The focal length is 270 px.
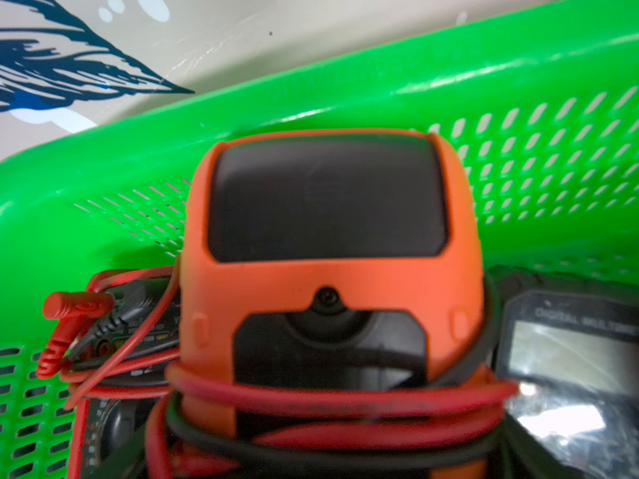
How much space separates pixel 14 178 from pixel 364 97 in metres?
0.128

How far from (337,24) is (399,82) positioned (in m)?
0.129

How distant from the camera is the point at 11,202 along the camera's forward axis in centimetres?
10.3

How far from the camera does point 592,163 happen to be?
98mm

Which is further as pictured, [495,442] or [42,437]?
[42,437]

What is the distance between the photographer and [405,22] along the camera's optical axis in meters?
0.180

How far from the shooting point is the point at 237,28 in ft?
0.522

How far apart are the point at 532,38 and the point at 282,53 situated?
14.8 centimetres

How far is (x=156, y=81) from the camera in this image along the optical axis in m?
0.171

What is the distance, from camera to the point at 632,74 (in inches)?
2.83

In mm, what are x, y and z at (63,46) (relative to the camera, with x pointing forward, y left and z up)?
(145, 134, 95)

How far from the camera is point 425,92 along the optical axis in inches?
2.97

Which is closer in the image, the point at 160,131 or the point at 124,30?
the point at 160,131

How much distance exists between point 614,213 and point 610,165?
0.034 metres

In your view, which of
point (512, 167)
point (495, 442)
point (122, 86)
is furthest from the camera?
point (122, 86)

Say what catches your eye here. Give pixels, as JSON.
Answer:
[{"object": "black meter", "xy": [592, 365]}, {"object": "orange rubber-booted multimeter", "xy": [330, 257]}]

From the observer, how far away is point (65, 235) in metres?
0.118

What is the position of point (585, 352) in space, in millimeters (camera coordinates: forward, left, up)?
(80, -82, -33)
